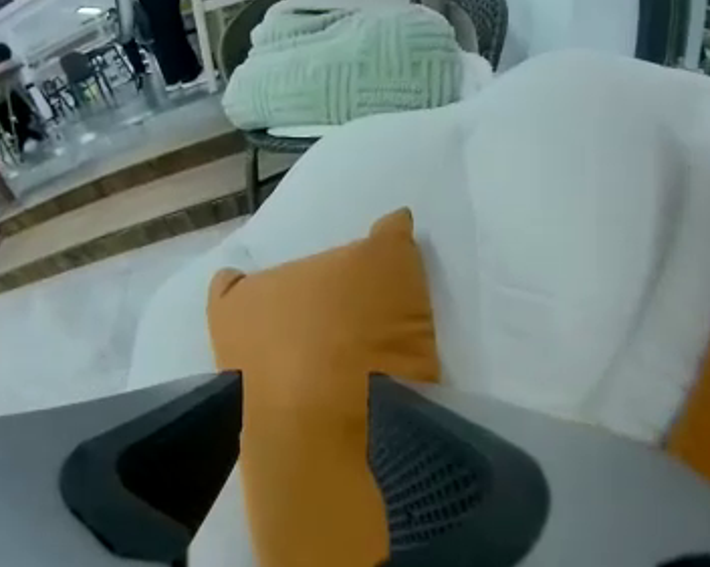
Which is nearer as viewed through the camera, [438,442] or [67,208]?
[438,442]

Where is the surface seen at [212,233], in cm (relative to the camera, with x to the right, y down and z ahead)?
(-48.7, -16.4, 96.0)

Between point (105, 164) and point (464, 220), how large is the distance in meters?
1.472

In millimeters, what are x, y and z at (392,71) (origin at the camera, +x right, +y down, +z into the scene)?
(52, -241, 302)

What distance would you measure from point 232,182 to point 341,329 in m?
0.963

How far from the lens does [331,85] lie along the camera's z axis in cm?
32.3

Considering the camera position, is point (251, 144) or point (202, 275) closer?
point (202, 275)

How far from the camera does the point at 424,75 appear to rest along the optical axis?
0.298 metres

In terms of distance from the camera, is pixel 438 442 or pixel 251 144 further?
pixel 251 144

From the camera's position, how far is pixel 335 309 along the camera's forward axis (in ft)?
0.624

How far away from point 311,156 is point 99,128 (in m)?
2.024

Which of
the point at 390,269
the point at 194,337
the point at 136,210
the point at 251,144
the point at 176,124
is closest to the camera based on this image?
the point at 390,269

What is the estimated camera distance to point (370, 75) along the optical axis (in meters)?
0.307

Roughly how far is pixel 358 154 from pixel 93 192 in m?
1.327

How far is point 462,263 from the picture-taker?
0.294 metres

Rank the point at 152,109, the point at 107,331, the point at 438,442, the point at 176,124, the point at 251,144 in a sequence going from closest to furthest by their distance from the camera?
the point at 438,442 → the point at 251,144 → the point at 107,331 → the point at 176,124 → the point at 152,109

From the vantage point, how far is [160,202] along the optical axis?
932 mm

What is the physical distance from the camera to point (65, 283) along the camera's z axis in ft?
2.782

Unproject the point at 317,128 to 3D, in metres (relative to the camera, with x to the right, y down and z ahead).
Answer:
(-0.045, -0.203, 0.364)

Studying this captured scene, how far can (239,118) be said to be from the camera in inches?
16.17

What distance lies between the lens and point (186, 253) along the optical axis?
0.915 meters

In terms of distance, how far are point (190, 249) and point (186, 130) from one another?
609 millimetres
